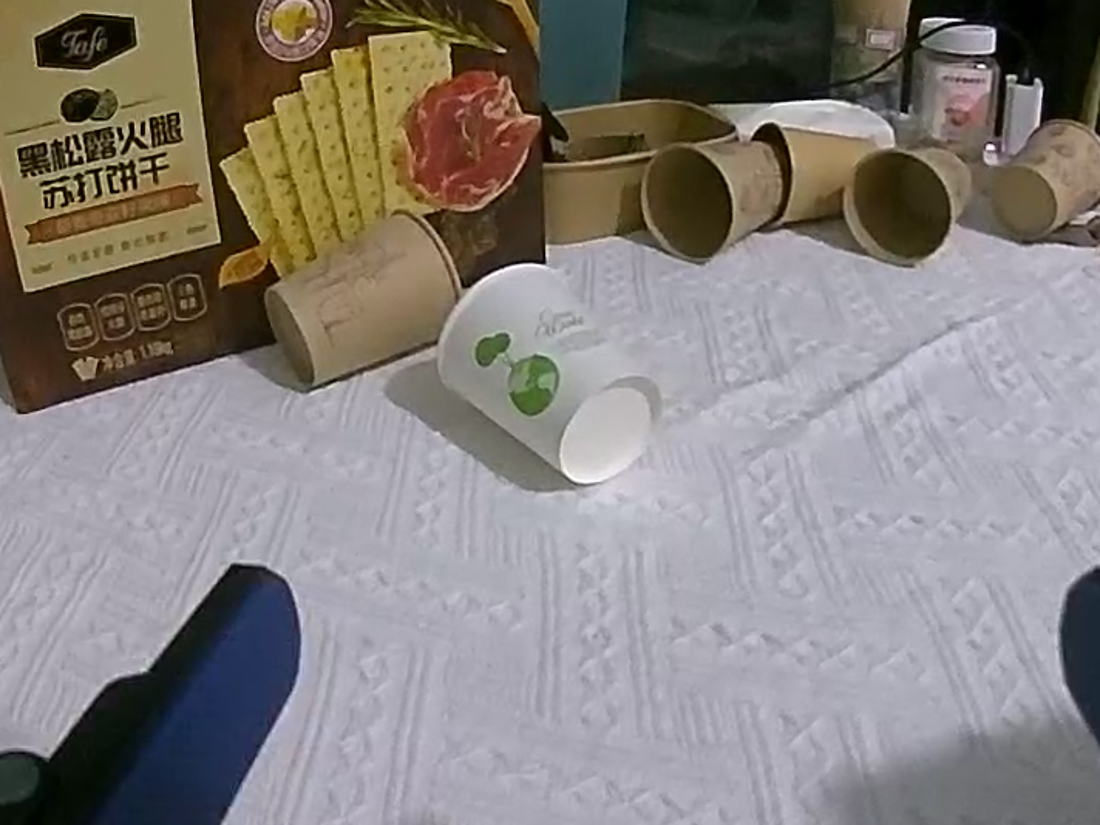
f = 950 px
Question: In standard image coordinates, is the x value of the brown cup @ x=359, y=294 less than half the image width?
Answer: yes

Question: Scanning the image like a line of English text, which would you come to first, the white cup @ x=544, y=390 or the brown cup @ x=359, y=294?
Answer: the brown cup

